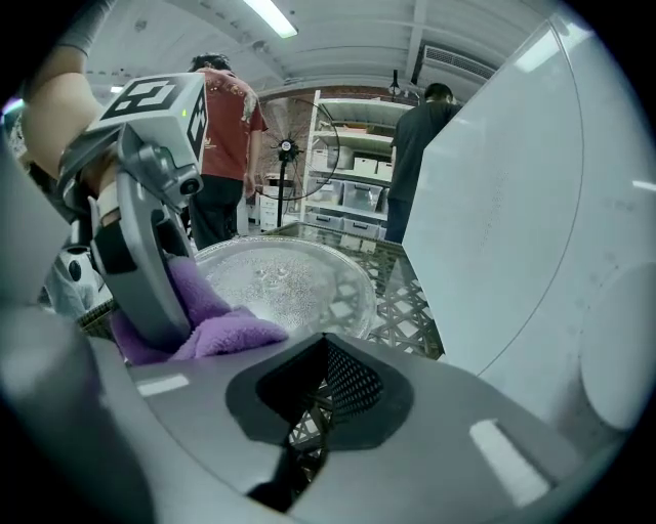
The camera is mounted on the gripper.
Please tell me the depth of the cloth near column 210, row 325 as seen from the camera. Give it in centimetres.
about 7.1 cm
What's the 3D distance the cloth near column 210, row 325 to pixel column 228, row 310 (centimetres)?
about 2.2 cm
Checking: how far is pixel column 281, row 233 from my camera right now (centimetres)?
about 39.1 cm
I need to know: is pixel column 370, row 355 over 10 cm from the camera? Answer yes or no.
no
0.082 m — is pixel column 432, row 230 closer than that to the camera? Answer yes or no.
no
